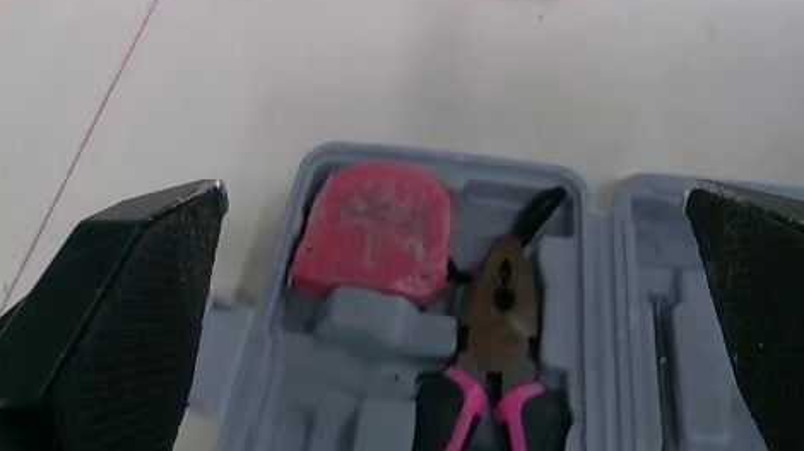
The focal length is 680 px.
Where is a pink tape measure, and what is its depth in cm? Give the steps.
Position in the image: (372, 228)
Endpoints: (306, 223), (451, 237)
Span in the image = sqrt((451 - 306)^2 + (237 - 223)^2) = 146 px
Physical span ≈ 5.7 cm
Distance from the camera = focal length * physical span / span in the image = 680 * 5.7 / 146 = 26.5 cm
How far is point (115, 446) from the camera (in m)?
0.065
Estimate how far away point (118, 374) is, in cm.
6.5
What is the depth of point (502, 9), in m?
0.362
